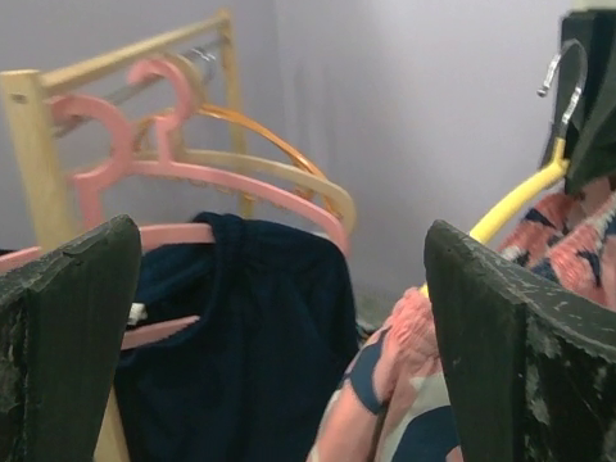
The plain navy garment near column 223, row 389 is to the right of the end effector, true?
No

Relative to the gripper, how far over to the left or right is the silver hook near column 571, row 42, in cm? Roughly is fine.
18 cm to the right

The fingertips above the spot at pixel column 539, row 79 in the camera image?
No

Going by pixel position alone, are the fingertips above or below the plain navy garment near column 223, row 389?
Above

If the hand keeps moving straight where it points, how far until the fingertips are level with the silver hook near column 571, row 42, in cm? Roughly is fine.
22 cm

